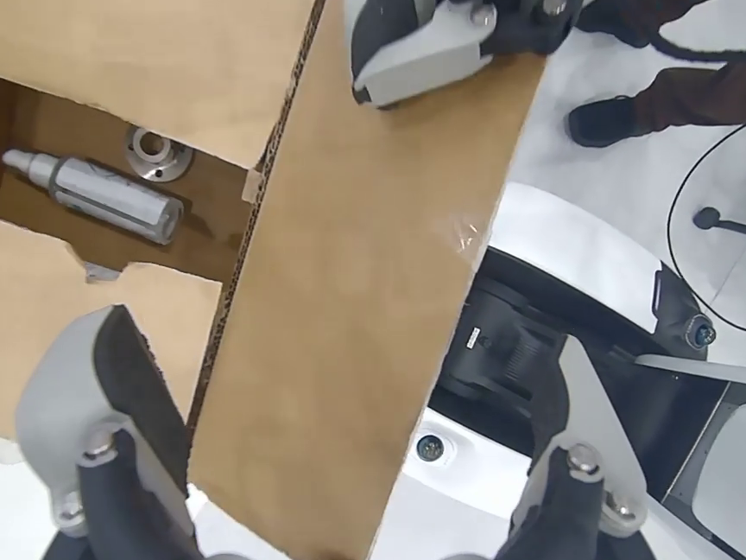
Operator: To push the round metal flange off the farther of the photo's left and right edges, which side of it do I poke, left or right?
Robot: Left
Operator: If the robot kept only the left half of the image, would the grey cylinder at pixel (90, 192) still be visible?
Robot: Yes
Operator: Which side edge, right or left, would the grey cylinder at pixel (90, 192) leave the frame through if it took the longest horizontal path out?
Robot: Right
